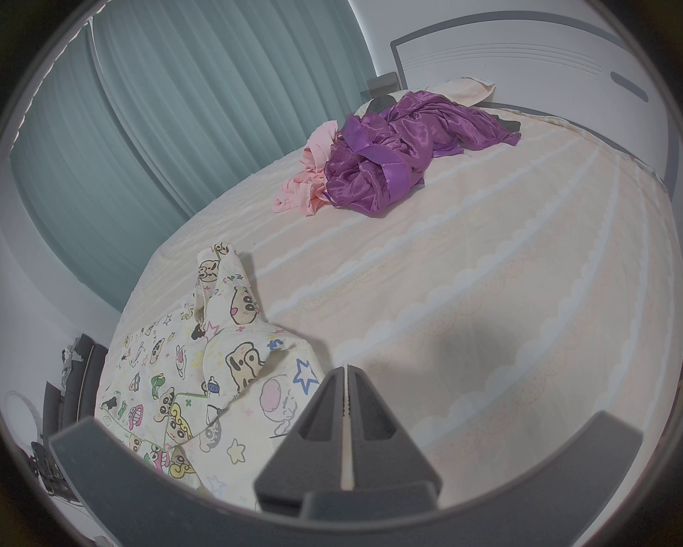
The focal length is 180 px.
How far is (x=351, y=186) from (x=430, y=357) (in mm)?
225

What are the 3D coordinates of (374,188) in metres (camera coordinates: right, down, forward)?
(0.041, -0.105, 0.210)

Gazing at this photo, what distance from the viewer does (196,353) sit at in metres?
0.185

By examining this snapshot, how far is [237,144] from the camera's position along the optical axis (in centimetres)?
99.8

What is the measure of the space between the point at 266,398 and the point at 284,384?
23mm

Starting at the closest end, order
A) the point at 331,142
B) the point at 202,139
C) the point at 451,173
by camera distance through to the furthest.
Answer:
1. the point at 451,173
2. the point at 331,142
3. the point at 202,139

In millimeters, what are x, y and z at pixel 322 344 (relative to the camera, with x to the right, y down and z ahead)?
(-16, 60, 149)

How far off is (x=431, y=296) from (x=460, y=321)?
0.031 metres

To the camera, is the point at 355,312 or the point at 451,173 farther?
the point at 451,173

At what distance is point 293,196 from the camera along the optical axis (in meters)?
0.337

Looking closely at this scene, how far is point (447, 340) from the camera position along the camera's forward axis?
116mm

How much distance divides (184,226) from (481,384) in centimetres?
128.2

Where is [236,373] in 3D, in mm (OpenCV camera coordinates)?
(-86, 82, 128)

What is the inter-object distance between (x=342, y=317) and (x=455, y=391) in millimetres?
104

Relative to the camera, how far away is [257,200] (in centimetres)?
47.6

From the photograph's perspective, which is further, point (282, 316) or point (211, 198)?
point (211, 198)

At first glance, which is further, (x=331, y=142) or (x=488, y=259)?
(x=331, y=142)

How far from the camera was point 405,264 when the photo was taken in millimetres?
170

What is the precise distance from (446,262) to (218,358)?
0.225m

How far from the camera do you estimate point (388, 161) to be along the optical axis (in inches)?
8.15

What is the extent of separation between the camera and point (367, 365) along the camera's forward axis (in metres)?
0.127

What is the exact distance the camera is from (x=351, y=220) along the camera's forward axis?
24.5cm

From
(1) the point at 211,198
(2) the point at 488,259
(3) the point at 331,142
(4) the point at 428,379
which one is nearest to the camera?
(4) the point at 428,379
